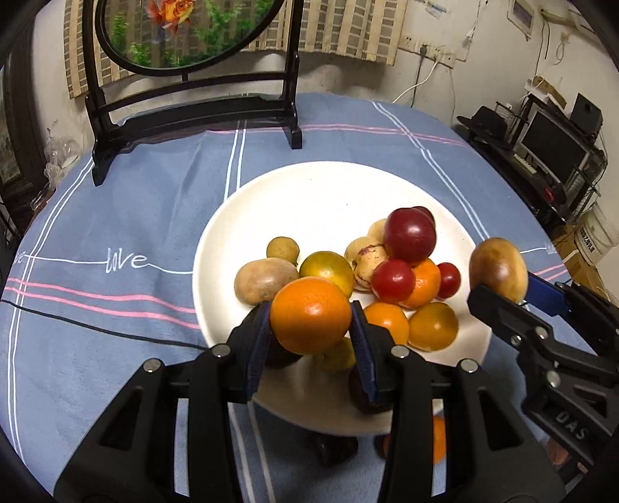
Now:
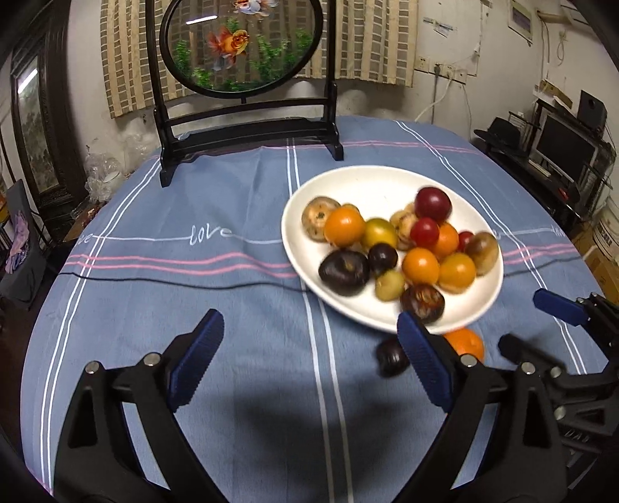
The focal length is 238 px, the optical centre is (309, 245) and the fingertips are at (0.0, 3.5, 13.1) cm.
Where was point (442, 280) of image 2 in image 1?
[412, 339]
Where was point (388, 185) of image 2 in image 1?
[352, 186]
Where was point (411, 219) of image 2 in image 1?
[375, 256]
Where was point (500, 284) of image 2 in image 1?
[488, 345]
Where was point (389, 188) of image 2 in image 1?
[352, 191]
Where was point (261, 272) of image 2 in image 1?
[173, 323]
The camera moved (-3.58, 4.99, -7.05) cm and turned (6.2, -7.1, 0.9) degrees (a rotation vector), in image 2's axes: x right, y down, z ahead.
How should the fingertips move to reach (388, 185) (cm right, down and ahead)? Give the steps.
In image 1: (352, 186)
Lens distortion: too large to triangulate
Depth ≈ 32.6 cm
Right of the camera ≈ 11.6 cm
Down from the camera ≈ -8.8 cm
From the fingertips = (right, down, depth) − fingertips = (11.6, -8.8, 32.6) − (0.0, 3.5, 13.1) = (11.6, -12.3, 19.5) cm
Would closing now pinch that exact spot? no
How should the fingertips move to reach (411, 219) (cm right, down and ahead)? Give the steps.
In image 1: (375, 256)
Lens distortion: small
With the camera's turn undone = (375, 256) rotated by (-6.2, 7.1, -0.9) degrees = (409, 282)
Shift in y = 282 − 219 = 63 px
Pixels from centre = 282 − 245 = 37 px
Depth = (focal length × move down − pixels from centre × move ahead) / shift = (238 × 4.99 − 37 × (-7.05)) / 63 = (1187.62 − (-260.85)) / 63 = 1448.47 / 63 = 23.0 cm
Right of the camera ≈ 10.5 cm
Down from the camera ≈ -2.6 cm
From the fingertips = (right, down, depth) − fingertips = (10.5, -2.6, 23.0) − (0.0, 3.5, 13.1) = (10.5, -6.1, 9.9) cm
Would closing now pinch that exact spot? no
